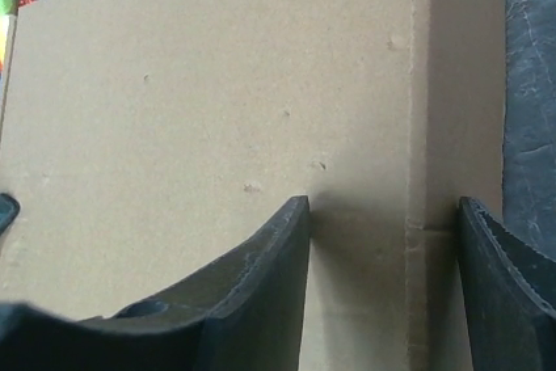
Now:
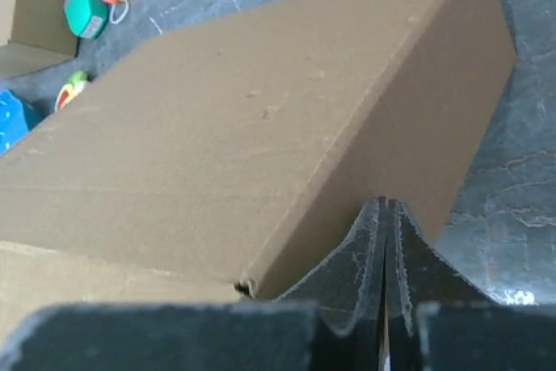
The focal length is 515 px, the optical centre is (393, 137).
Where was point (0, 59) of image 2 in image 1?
out of view
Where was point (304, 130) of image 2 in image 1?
out of view
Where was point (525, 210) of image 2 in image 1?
out of view
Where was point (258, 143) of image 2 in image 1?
out of view
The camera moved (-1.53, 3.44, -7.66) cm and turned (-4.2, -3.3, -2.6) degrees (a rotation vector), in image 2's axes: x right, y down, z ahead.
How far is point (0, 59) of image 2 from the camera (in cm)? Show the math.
Same point in image 1: out of view, so can't triangulate
Estimated depth ≈ 55.3 cm
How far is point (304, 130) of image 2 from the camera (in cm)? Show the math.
Same point in image 1: out of view, so can't triangulate
Estimated depth ≈ 15.8 cm
